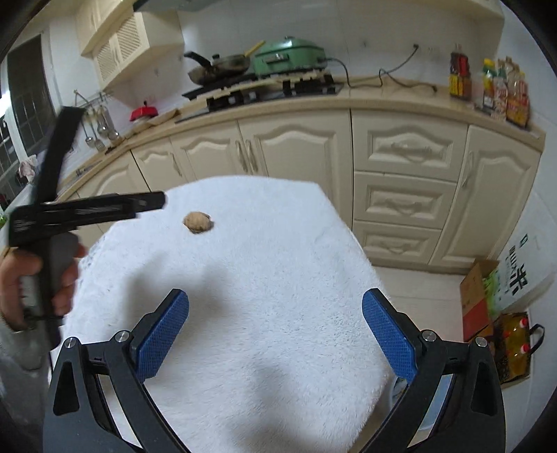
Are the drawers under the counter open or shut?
Shut

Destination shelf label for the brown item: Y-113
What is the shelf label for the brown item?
The brown item's shelf label is Y-113.

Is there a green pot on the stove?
Yes, a green pot is sitting on the stove.

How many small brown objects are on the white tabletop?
Just one

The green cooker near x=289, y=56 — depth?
About 21.6 inches

